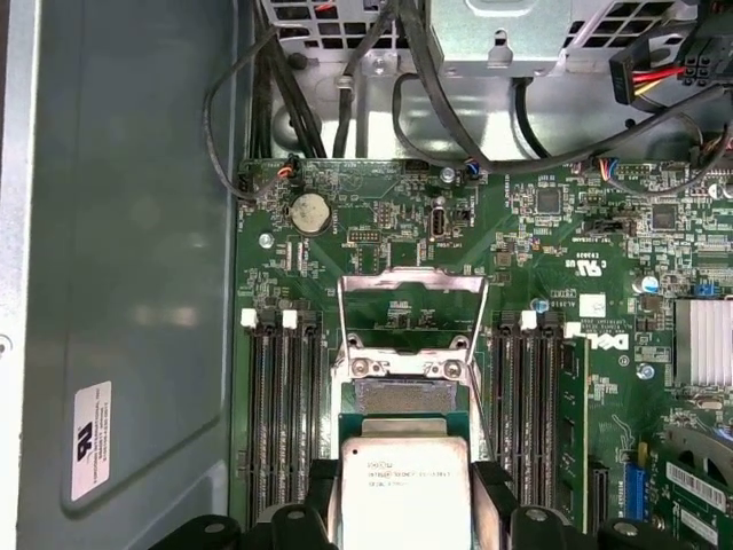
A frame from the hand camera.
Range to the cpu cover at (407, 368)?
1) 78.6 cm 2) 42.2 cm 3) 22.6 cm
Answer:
3)
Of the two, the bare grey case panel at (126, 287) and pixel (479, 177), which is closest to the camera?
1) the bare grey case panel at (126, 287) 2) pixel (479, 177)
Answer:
1)
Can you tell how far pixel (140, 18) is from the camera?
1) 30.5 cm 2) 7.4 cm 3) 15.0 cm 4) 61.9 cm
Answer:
3)
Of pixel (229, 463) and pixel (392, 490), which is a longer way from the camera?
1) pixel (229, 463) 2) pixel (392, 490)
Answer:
1)
